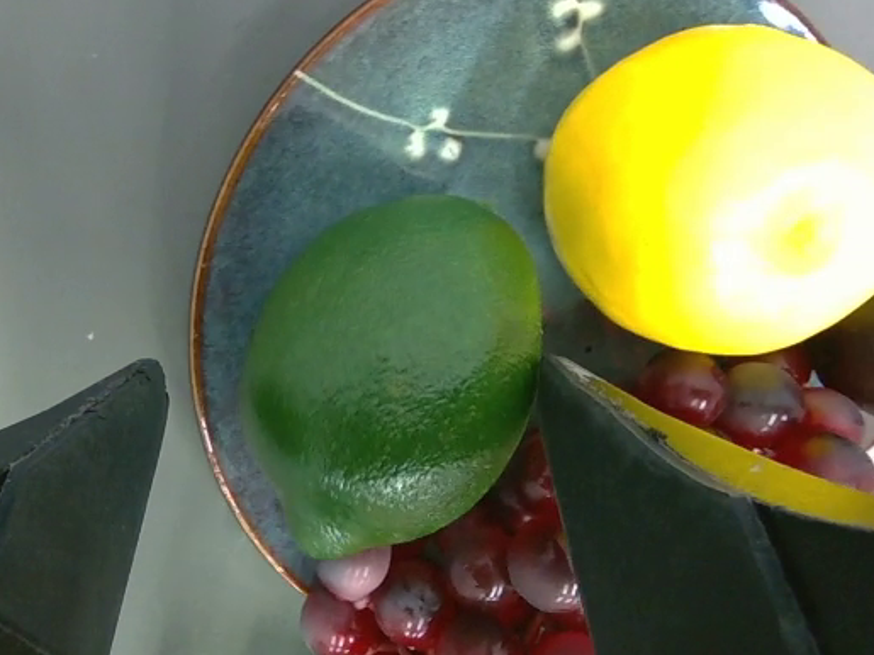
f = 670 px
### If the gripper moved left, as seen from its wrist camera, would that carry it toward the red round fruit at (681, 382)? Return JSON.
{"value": "no"}

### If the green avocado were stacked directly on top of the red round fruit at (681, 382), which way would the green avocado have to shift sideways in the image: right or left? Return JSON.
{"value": "right"}

